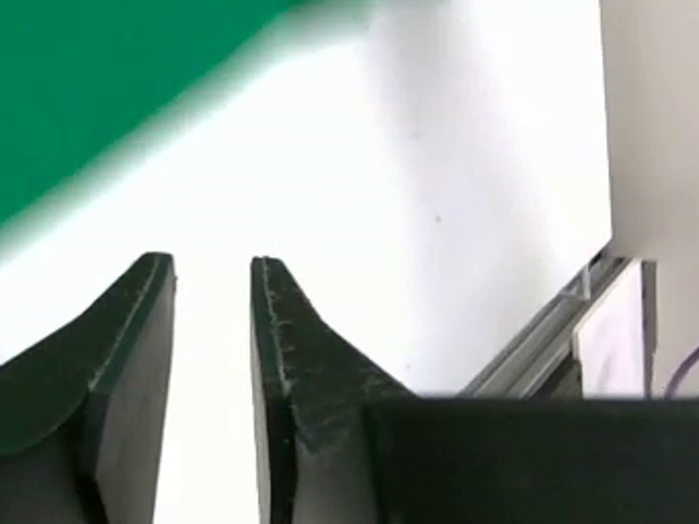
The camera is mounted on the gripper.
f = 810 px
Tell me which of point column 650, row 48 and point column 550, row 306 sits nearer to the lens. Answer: point column 550, row 306
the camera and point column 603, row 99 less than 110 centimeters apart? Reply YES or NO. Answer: YES
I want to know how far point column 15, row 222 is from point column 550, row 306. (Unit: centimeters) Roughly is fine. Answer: 46
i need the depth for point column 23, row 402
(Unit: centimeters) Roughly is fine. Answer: 8
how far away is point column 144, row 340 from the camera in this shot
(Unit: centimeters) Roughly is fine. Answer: 10
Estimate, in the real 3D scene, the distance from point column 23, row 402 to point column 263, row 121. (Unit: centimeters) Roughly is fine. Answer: 24
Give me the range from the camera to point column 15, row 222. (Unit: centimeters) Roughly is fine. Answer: 22
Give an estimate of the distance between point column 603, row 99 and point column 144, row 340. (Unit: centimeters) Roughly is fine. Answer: 66
